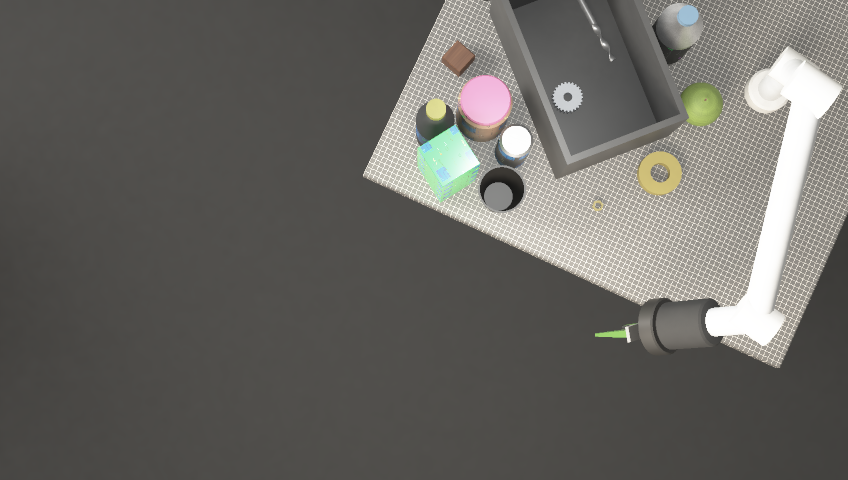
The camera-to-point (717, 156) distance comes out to 2.20 meters.
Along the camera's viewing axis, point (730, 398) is 2.91 meters out.
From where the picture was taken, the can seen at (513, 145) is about 2.06 meters away.
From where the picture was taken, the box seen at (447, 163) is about 1.99 meters away.
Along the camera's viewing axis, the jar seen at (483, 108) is 2.05 meters out.
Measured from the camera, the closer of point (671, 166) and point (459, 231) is point (671, 166).
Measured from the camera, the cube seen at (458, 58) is 2.17 meters away.
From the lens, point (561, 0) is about 2.21 meters away.
